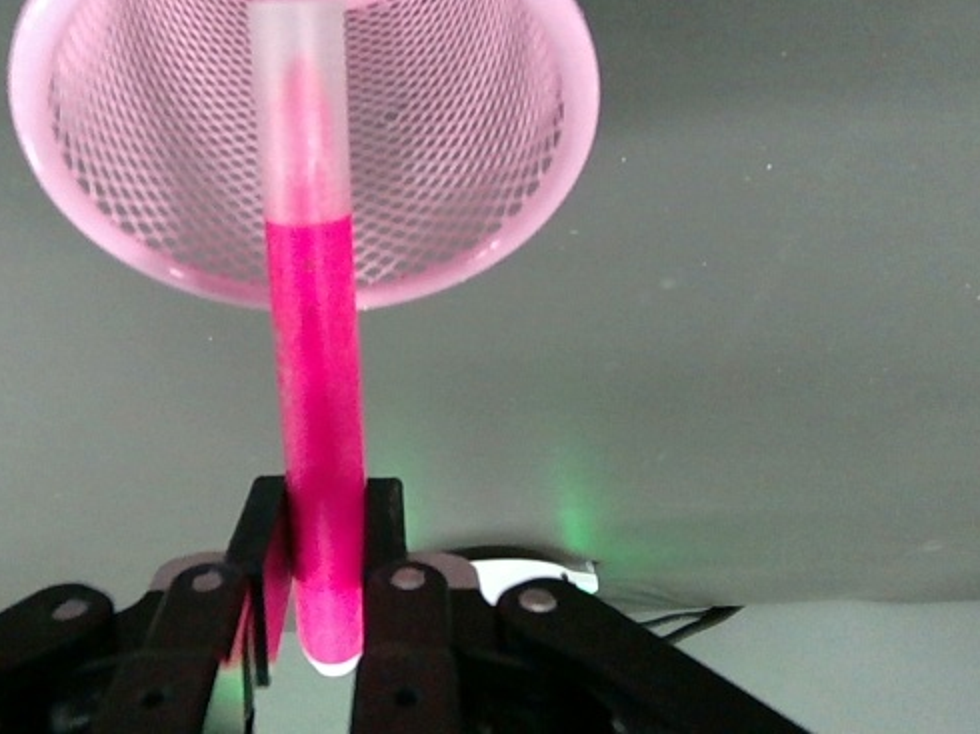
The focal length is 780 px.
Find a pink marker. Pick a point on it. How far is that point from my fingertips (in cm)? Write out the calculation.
Where the fingertips would meet: at (329, 555), depth ≈ 16.4 cm
Pink marker: at (299, 35), depth ≈ 12.0 cm
Ahead = object depth - fingertip depth = 12.0 - 16.4 = -4.4 cm
Right of the fingertips ≈ -0.2 cm
Down from the fingertips ≈ -9.7 cm
Distance = sqrt(ahead^2 + right^2 + down^2) = sqrt((-4.4)^2 + (-0.2)^2 + (-9.7)^2) = 10.7 cm
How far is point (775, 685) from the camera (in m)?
0.780
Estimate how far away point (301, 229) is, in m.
0.128
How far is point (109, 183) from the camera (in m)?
0.136
